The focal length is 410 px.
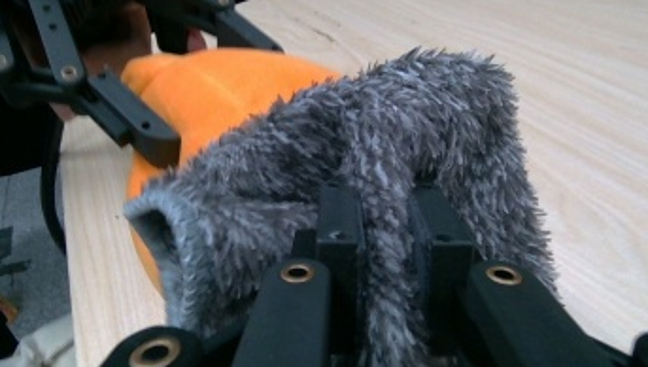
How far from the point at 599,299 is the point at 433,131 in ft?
0.459

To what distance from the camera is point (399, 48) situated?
37.2cm

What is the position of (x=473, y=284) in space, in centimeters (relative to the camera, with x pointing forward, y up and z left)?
(6.6, -1.6, -2.4)

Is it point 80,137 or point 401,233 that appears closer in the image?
point 401,233

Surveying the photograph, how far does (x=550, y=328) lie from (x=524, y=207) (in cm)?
4.7

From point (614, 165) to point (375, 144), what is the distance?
0.683 feet

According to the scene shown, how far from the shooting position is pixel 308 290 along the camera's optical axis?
6.4 centimetres

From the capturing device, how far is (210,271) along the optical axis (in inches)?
3.39

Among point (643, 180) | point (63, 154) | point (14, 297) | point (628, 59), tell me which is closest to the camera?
point (643, 180)

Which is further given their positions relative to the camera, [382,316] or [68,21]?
[68,21]

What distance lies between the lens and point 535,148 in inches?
9.76

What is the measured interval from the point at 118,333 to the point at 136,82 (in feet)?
0.397

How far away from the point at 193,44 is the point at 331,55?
0.627 feet

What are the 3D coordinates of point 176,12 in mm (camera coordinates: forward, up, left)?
(189, 79, 68)

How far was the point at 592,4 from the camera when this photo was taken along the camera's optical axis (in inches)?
14.87

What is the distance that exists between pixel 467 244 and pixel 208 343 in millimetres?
46

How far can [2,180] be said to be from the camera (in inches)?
64.09

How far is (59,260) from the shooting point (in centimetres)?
126.2

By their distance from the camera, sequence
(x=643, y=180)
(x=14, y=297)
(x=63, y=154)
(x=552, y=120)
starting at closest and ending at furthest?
1. (x=643, y=180)
2. (x=552, y=120)
3. (x=63, y=154)
4. (x=14, y=297)

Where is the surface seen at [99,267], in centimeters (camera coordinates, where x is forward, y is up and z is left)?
(23.5, -4.7, 12.7)

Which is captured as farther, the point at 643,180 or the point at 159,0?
the point at 643,180

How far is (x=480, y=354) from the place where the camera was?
0.063 m

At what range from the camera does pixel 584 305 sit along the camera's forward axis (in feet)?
0.568
